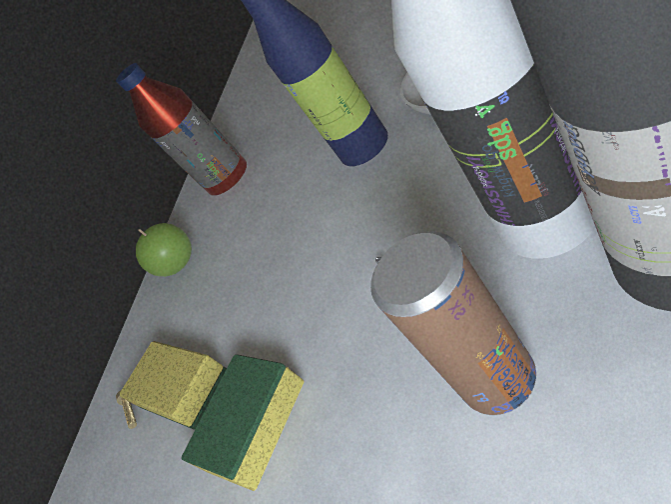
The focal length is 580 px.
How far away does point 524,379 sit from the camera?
1.156ft

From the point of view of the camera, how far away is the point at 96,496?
1.734 ft

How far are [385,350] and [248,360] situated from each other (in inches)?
4.52

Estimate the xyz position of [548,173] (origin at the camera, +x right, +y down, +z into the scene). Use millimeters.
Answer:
(135, -50, 364)

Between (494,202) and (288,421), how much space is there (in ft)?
0.764

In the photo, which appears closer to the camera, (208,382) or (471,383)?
(471,383)

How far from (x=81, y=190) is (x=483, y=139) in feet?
2.460

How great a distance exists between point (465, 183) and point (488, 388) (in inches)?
8.84

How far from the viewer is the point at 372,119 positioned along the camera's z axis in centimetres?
59.5

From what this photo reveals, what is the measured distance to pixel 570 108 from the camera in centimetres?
26.0

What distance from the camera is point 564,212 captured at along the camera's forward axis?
38.9 centimetres

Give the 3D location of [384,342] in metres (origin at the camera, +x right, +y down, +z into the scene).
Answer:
(0.039, 0.071, 0.455)

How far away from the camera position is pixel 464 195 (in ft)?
1.655

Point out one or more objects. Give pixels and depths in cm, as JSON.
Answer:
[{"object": "bottle", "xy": [183, 131], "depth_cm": 67.4}, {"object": "can", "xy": [453, 321], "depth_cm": 29.4}, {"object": "bolt", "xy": [127, 411], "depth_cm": 55.9}, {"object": "sponge", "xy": [244, 420], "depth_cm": 44.1}]

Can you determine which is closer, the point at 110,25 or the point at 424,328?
the point at 424,328

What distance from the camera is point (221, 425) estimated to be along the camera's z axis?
1.479 feet

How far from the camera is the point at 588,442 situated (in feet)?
1.085
